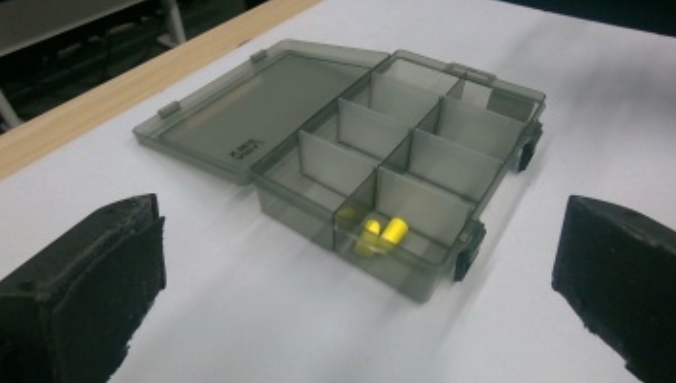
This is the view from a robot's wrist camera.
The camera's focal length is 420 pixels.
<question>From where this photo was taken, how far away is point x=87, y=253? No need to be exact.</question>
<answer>The camera is 6 centimetres from point x=87, y=253.</answer>
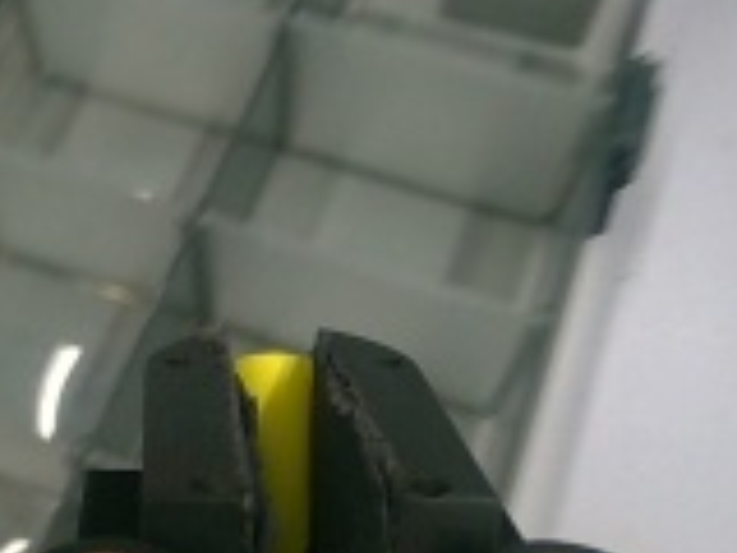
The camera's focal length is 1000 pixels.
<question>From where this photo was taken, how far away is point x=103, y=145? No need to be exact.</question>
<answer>The camera is 23 centimetres from point x=103, y=145.</answer>
